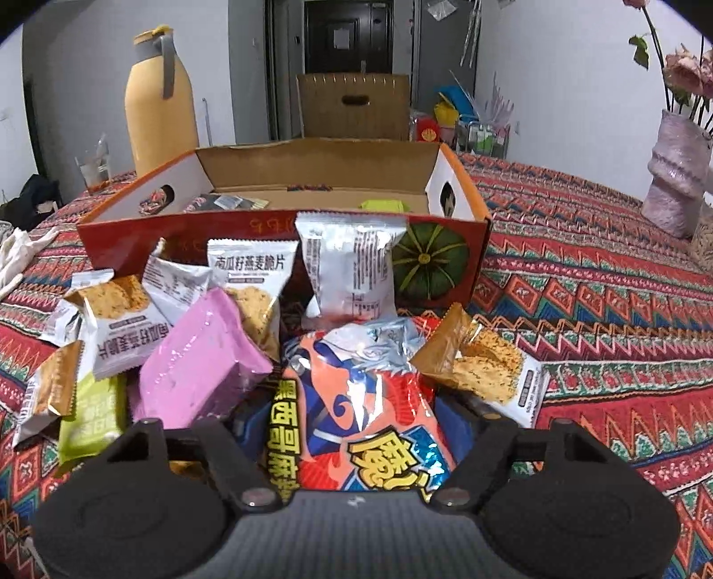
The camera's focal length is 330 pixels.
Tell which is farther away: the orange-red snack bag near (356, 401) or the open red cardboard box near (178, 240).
the open red cardboard box
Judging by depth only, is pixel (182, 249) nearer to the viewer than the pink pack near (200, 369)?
nope
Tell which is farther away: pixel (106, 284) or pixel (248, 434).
pixel (106, 284)
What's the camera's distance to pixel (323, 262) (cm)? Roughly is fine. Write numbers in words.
seventeen centimetres
